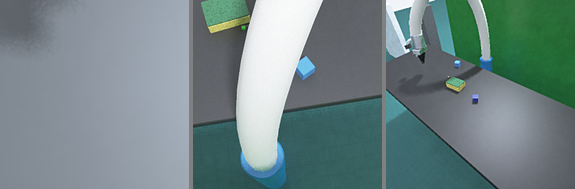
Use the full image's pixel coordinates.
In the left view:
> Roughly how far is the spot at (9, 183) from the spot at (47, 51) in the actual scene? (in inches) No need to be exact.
Around 2 inches
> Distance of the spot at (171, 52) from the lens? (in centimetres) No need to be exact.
Around 18 centimetres
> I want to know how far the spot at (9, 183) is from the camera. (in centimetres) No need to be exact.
Around 20 centimetres
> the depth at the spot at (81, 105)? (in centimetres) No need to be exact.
Around 19 centimetres
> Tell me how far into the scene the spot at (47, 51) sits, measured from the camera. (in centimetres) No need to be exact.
Around 18 centimetres
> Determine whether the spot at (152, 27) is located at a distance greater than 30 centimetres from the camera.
No
